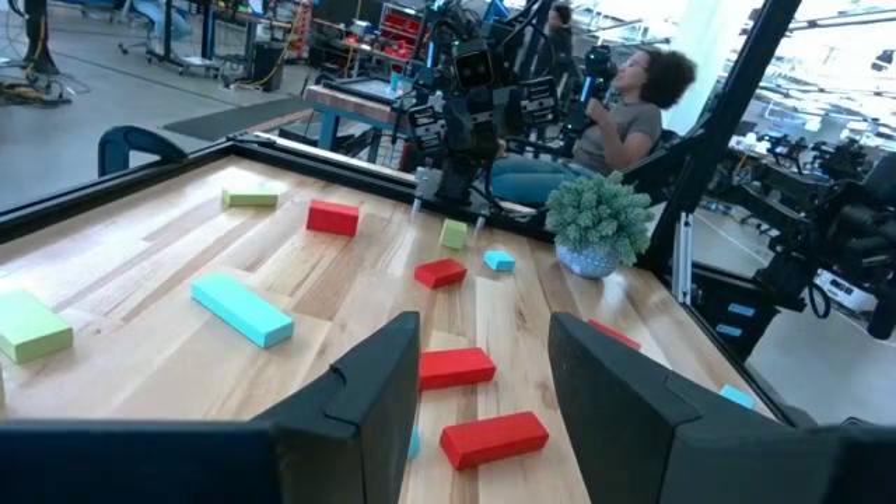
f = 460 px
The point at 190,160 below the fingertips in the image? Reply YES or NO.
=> NO.
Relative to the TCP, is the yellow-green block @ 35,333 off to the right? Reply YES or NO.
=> NO
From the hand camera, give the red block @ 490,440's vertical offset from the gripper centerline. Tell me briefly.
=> 16.2 centimeters down in the tool frame.
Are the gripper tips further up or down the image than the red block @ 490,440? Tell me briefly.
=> The gripper tips are further up in the image.
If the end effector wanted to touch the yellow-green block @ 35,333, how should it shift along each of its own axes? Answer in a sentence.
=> Move the gripper 26.7 centimeters left, 8.4 centimeters down and 14.6 centimeters forward.
